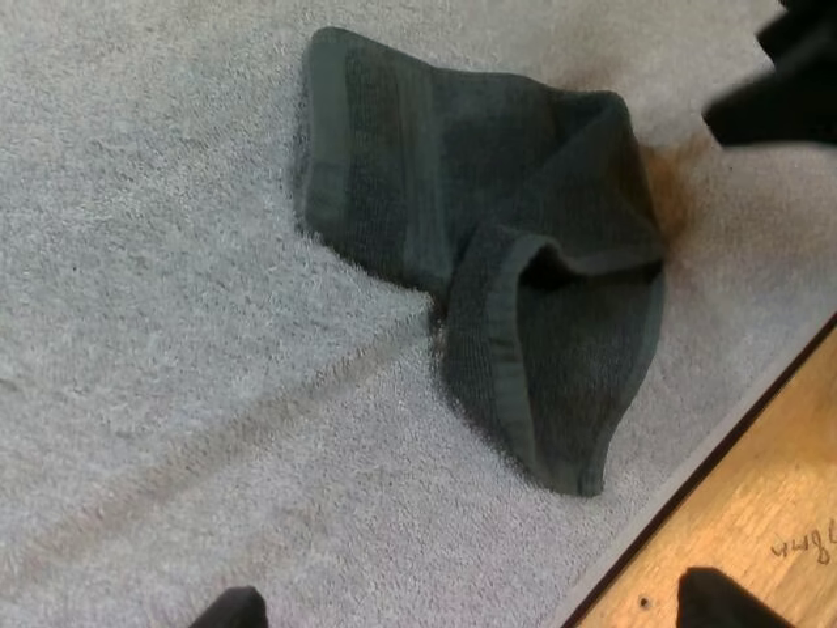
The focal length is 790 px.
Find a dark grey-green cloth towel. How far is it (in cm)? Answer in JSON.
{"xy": [489, 192], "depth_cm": 39.3}
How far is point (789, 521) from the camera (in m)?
0.383
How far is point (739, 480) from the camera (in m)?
0.383
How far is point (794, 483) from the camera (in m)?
0.393
